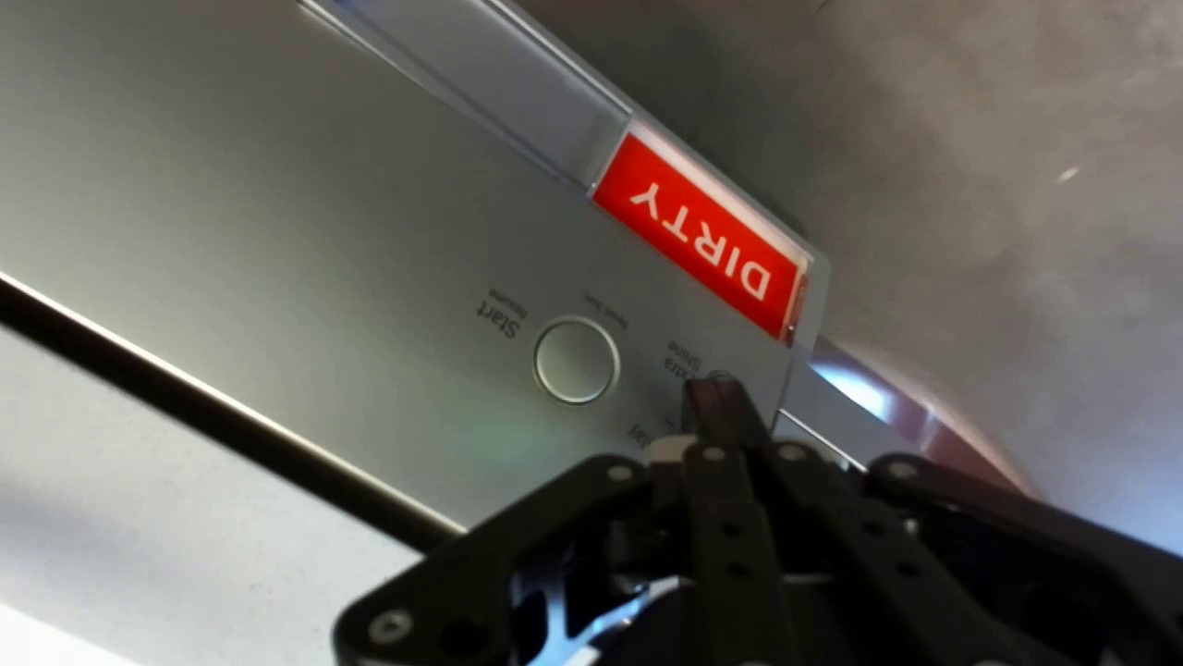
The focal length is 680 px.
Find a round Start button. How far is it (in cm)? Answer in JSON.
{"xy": [575, 361], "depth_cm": 16.7}
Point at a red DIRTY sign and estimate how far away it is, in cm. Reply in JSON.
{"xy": [697, 230], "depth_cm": 21.3}
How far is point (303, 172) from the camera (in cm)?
15.4
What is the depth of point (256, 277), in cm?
14.4
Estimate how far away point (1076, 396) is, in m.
1.036
